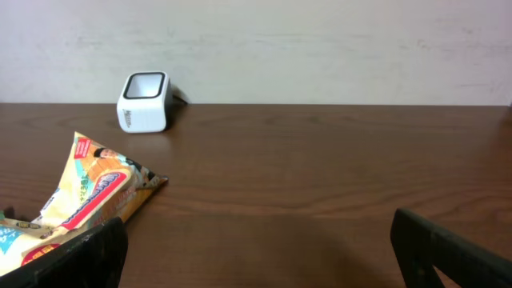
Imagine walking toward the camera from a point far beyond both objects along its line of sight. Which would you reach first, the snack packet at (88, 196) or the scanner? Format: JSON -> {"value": "the scanner"}
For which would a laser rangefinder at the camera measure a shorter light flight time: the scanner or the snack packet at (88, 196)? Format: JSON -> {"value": "the snack packet"}
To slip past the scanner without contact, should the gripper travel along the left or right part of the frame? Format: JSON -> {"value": "right"}
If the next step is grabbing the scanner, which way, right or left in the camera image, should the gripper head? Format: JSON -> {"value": "left"}
